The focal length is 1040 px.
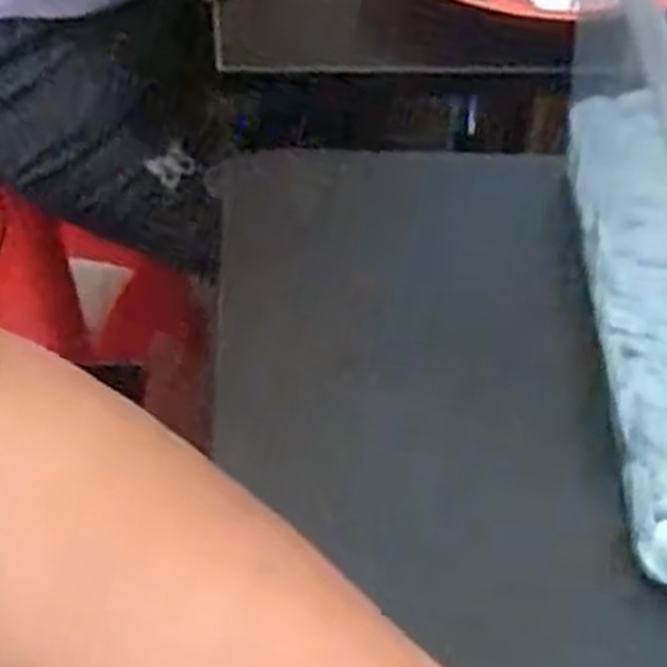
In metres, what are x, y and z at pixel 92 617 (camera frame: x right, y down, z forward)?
(-0.060, 0.071, 0.255)

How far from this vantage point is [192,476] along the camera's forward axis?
11.41 inches

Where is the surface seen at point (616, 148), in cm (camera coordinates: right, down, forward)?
(12.7, -8.2, 47.3)

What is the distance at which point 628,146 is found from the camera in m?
0.47

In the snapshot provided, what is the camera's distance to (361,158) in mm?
542

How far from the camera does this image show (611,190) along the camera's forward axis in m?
0.45

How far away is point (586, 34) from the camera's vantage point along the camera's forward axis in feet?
1.84

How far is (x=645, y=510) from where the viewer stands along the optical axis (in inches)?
13.27

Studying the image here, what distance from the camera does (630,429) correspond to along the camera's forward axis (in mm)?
354

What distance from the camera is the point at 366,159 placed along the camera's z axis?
541mm

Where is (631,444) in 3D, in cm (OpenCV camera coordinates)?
(10.3, 3.9, 35.2)

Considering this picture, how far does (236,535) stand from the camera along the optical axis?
0.27m
